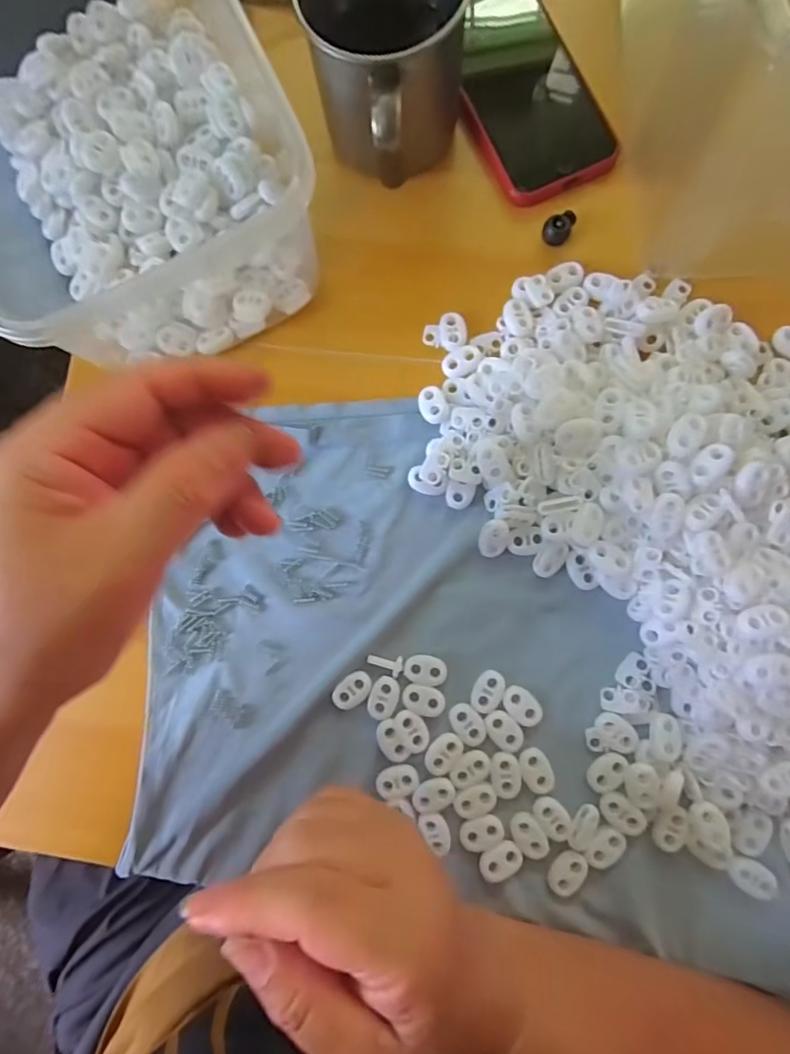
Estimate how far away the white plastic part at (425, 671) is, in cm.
27.0
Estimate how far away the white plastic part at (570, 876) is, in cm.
25.5
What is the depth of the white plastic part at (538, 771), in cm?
26.1
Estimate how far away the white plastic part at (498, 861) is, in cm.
25.6
